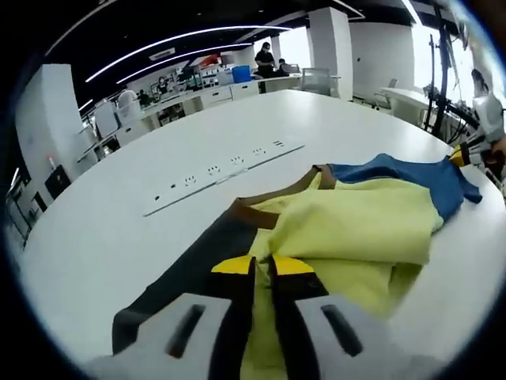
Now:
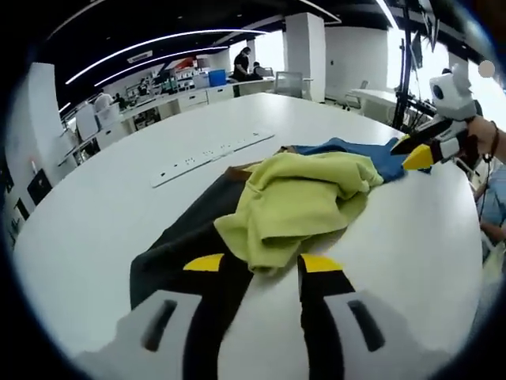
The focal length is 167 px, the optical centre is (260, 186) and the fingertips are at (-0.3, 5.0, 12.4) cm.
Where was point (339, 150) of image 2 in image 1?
[389, 174]
